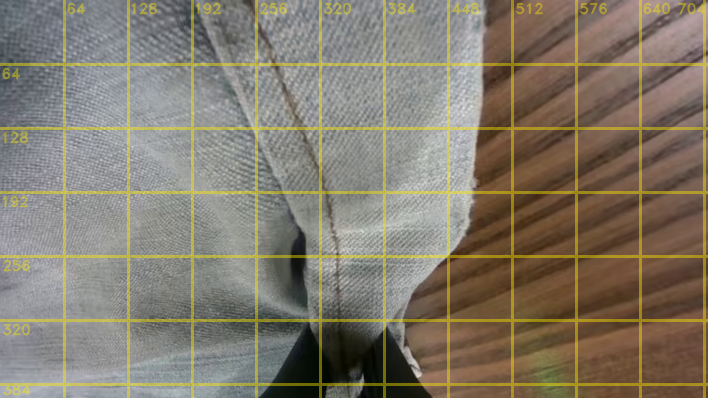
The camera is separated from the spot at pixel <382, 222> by 2.8 inches.
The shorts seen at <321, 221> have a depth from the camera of 2.8 inches.
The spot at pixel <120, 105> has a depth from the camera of 2.5 inches.
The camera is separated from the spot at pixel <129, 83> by 2.4 inches.
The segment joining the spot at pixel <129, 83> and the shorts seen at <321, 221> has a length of 1.6 inches.
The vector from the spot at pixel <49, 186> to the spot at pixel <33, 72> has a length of 1.0 inches.
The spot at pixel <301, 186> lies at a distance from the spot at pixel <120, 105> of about 1.4 inches.
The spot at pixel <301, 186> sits 2.7 inches from the camera.
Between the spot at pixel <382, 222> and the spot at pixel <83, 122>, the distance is 2.3 inches.
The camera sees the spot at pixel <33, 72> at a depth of 2.4 inches.
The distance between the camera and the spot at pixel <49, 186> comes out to 3.0 inches.
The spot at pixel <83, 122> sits 2.6 inches from the camera.
